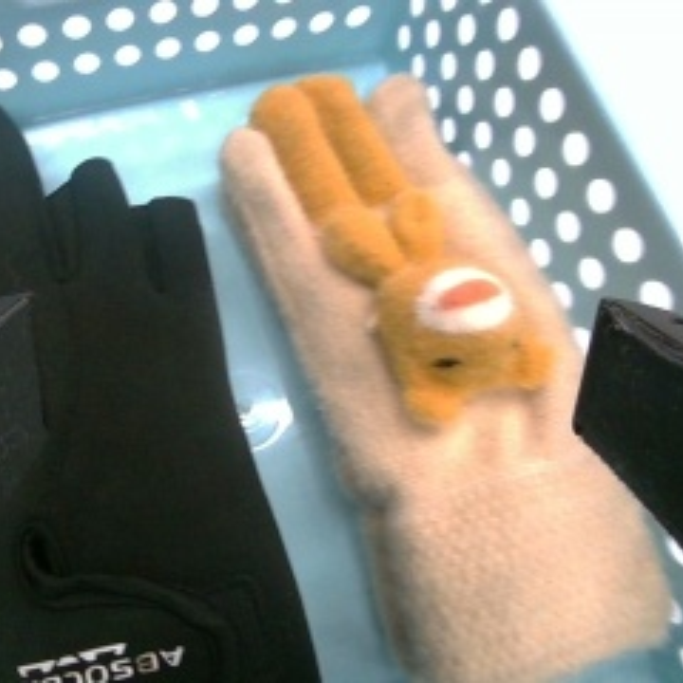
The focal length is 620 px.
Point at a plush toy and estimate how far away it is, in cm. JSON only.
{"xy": [462, 345], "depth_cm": 15.3}
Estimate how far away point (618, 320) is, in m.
0.09
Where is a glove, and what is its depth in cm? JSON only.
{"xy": [522, 587], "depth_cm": 15.0}
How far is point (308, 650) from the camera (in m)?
0.16
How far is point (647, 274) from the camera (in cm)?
15.4
